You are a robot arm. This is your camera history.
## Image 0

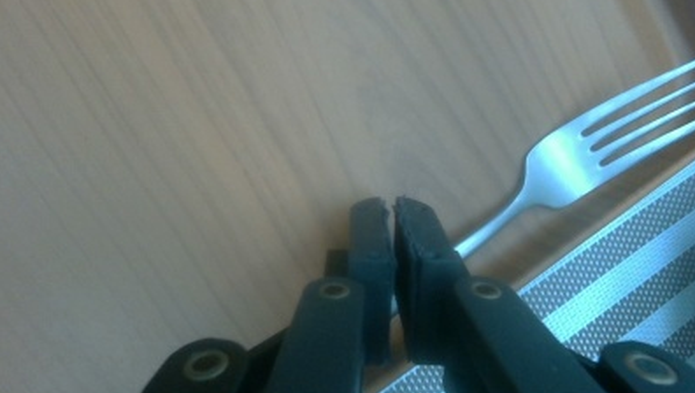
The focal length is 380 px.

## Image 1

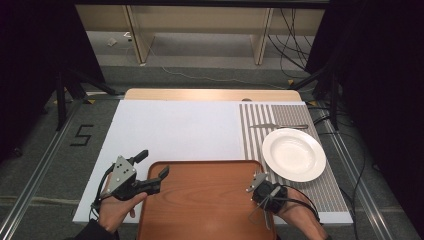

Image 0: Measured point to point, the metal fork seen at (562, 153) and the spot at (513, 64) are 3.5 centimetres apart.
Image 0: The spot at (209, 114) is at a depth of 11.3 centimetres.
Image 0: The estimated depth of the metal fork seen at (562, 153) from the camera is 12.7 centimetres.
